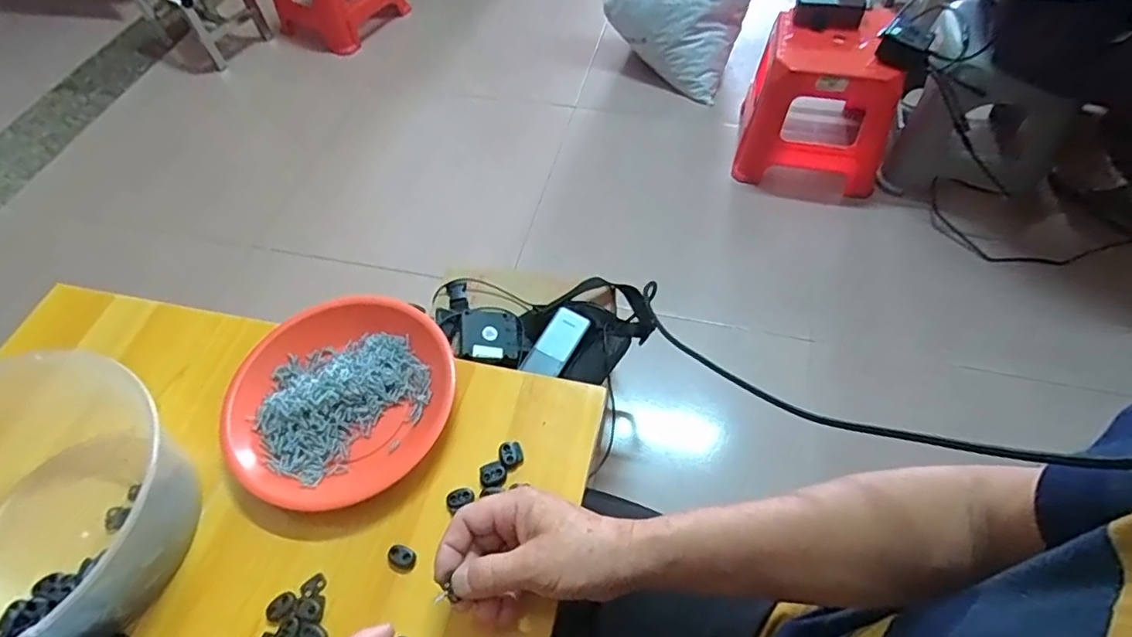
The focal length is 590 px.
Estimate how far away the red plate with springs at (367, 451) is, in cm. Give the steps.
Endpoints: (223, 400), (454, 400)
True span ≈ 19.9 cm
Apparent span = 454 − 223 = 231 px
Depth = focal length × true span ÷ apparent span = 590 × 19.9 ÷ 231 = 50.8 cm
